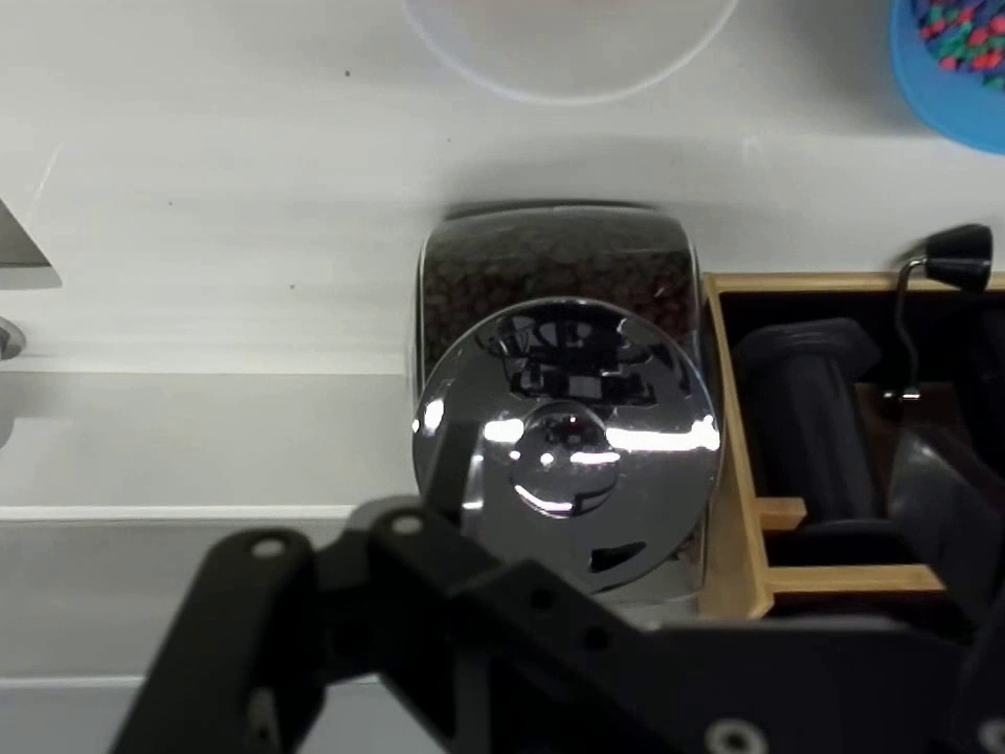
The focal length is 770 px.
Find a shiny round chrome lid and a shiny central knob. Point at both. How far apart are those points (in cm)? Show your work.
Shiny round chrome lid: pixel (575, 383), depth ≈ 31.2 cm
Shiny central knob: pixel (565, 459), depth ≈ 30.9 cm
Difference across the image ≈ 3.1 cm
Depth difference = 31.2 − 30.9 = 0.3 cm
Total distance = √(difference across the image² + depth difference²) = √(3.1² + 0.3²) = 3.1 cm
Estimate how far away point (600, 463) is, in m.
0.310
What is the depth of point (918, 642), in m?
0.093
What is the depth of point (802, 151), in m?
0.387
